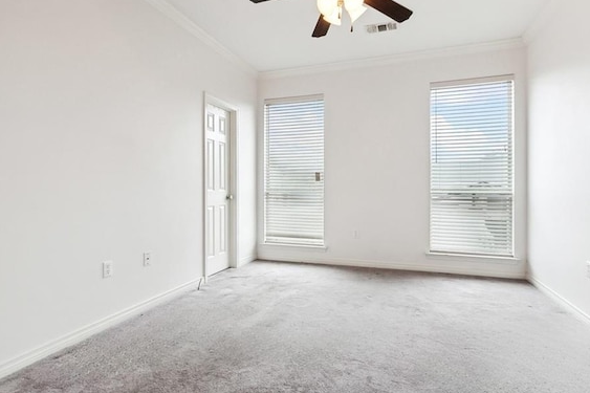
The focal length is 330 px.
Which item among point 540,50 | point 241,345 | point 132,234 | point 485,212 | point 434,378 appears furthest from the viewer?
point 485,212

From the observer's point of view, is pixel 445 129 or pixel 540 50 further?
pixel 445 129

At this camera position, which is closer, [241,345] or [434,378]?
[434,378]

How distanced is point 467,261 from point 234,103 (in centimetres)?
357

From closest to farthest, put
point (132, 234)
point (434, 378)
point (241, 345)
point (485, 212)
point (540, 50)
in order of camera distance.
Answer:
point (434, 378) < point (241, 345) < point (132, 234) < point (540, 50) < point (485, 212)

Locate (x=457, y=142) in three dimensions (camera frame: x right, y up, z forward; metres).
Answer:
(2.04, 0.68, 4.06)

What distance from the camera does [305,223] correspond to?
4763 millimetres

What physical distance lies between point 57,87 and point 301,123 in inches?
121

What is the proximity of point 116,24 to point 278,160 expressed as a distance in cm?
269

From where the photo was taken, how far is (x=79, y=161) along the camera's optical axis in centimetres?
233

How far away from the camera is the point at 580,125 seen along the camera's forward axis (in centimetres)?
264

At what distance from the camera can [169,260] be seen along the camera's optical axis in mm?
3229

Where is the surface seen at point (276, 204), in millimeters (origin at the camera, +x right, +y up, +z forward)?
(-280, -125, 4908)

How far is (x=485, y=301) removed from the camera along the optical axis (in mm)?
3087

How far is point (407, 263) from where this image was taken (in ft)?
13.9

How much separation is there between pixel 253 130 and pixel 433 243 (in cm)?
293

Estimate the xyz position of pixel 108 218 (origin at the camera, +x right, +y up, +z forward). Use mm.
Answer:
(-1448, -171, 2566)

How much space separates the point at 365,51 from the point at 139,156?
294 cm

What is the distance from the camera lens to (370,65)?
171 inches

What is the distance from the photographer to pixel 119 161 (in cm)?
265

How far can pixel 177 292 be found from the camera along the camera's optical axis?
10.9 ft

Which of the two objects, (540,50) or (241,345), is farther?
(540,50)

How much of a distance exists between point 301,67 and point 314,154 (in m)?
1.23
